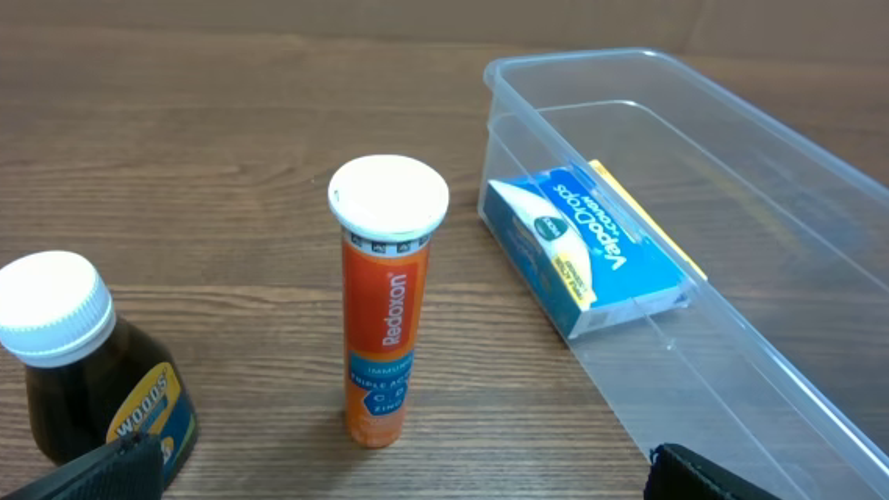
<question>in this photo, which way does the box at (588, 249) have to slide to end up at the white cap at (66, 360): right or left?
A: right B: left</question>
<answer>B</answer>
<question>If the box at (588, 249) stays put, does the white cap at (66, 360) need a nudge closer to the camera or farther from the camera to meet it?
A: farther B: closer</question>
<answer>A</answer>
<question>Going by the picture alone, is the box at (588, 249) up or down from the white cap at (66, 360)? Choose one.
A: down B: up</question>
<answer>B</answer>
